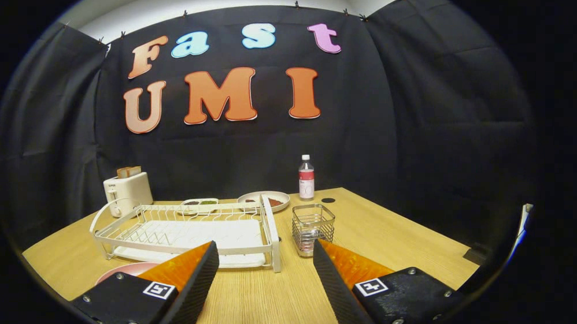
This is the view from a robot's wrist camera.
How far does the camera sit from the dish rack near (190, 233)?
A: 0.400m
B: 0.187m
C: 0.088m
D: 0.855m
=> A
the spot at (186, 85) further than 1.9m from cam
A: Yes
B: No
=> B
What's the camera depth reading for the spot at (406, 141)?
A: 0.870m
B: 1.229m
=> A
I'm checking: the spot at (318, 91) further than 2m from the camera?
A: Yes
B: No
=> B
